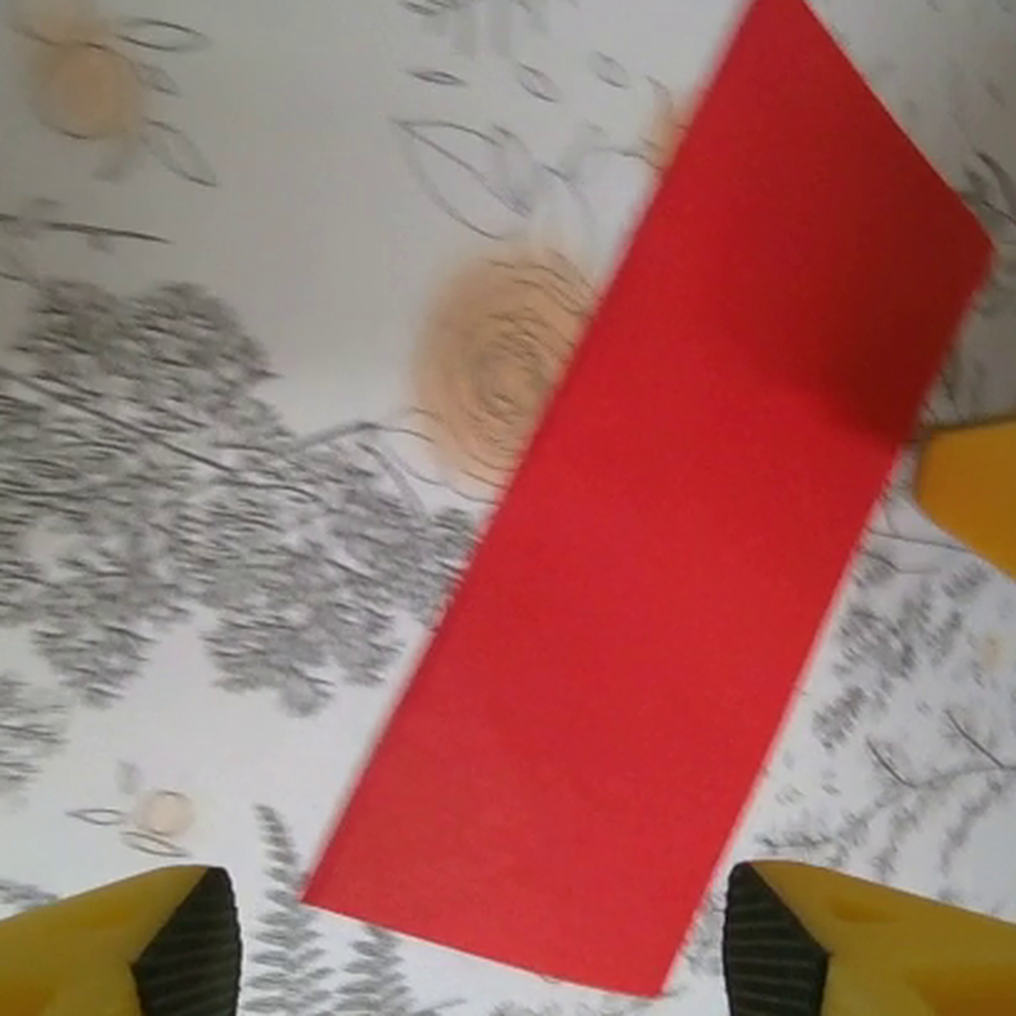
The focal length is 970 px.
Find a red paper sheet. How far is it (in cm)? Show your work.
Pixel: (540, 816)
Edges: (476, 952), (890, 123)
Apparent size = √((890 - 476)² + (952 - 123)²) = 927 px
Actual size ≈ 19.0 cm
Depth = focal length · actual size / apparent size = 970 · 19.0 / 927 = 19.9 cm
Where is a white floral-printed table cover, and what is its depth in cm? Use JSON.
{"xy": [48, 597], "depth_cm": 13.3}
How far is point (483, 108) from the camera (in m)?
0.153
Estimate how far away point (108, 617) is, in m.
0.138
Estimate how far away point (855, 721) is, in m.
0.237
